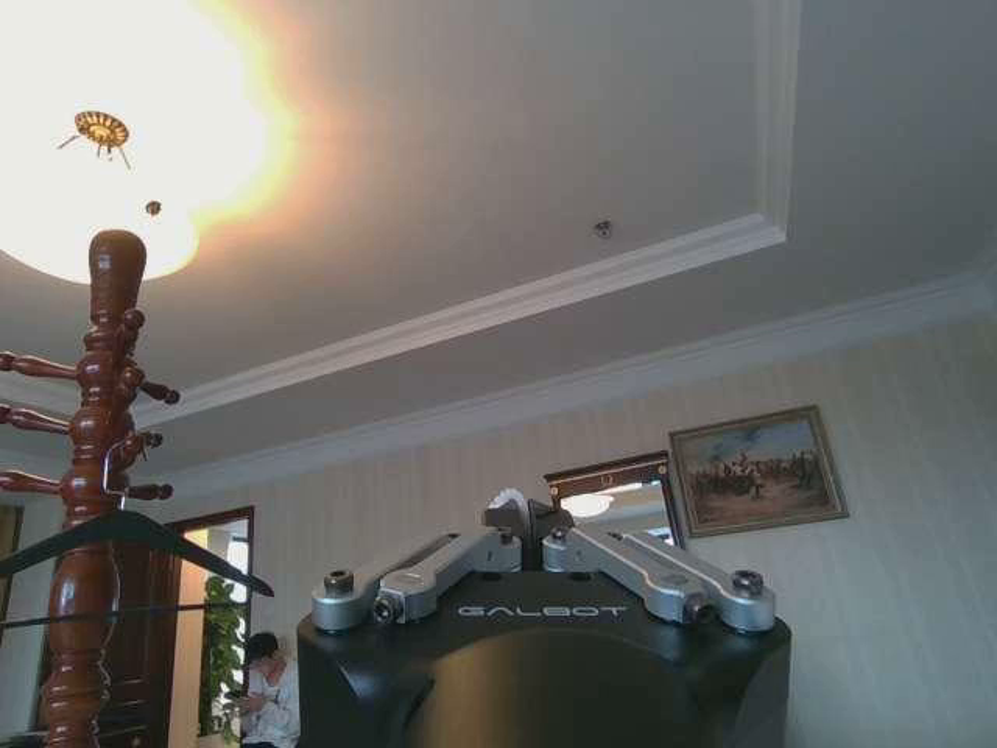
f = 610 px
Do you know how wide the framed painting at [753, 474] is? Reply in plain English. The real-world width of the framed painting at [753, 474] is close to 0.78 m.
What is the true 3D distance from the garment at [274, 725] to the framed painting at [753, 474]? Reply in plain English. Taking depth into account, the garment at [274, 725] and the framed painting at [753, 474] are 3.25 m apart.
